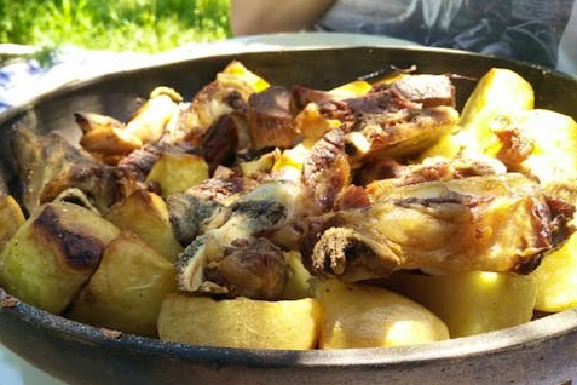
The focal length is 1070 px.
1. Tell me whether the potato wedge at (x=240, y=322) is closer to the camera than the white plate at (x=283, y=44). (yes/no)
Yes
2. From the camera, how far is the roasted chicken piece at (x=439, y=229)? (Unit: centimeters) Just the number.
43.2
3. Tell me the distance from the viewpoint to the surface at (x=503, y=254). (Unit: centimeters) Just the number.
43.0
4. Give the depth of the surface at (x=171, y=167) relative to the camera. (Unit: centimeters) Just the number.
56.3
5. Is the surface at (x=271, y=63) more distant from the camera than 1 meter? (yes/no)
No
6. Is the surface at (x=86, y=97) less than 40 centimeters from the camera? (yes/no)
No
